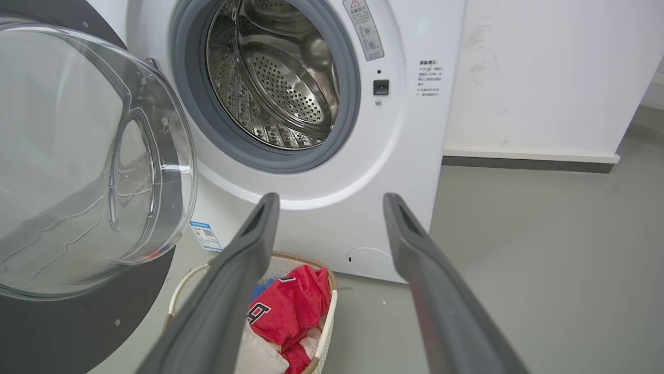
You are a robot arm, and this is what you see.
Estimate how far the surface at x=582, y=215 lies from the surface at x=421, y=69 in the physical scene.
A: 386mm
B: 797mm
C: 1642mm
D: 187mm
B
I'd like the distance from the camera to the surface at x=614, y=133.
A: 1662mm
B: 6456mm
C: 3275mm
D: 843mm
D
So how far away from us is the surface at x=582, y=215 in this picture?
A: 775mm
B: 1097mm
A
